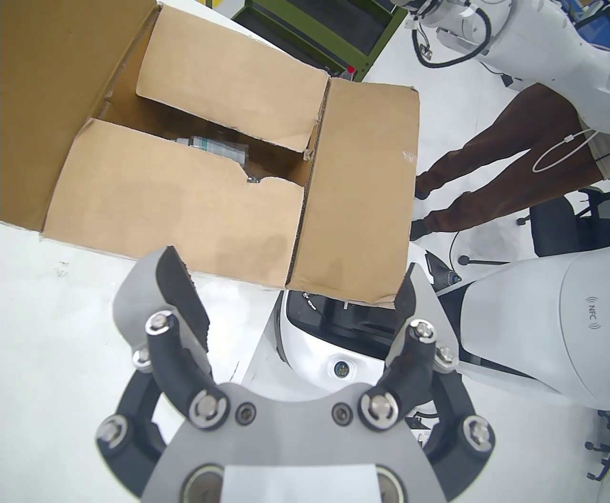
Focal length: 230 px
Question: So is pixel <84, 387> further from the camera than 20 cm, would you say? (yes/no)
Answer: Yes

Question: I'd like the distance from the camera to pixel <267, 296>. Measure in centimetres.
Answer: Approx. 40.0 cm

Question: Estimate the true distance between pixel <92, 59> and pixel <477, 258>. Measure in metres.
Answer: Approx. 1.866 m

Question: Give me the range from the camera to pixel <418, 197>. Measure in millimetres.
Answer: Approx. 1346 mm

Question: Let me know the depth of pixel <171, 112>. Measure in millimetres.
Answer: Approx. 358 mm

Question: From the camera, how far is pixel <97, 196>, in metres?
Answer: Approx. 0.194 m

